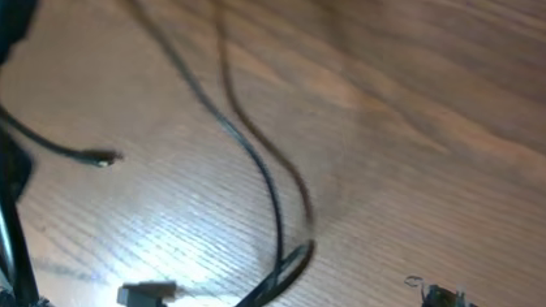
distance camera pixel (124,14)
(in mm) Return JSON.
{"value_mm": 297}
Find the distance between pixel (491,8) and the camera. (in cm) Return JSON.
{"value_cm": 26.7}
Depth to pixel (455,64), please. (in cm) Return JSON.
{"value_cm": 26.8}
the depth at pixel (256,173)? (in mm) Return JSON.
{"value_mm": 281}
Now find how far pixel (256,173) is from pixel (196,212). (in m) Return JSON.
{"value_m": 0.049}
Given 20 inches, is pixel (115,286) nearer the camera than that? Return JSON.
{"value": true}
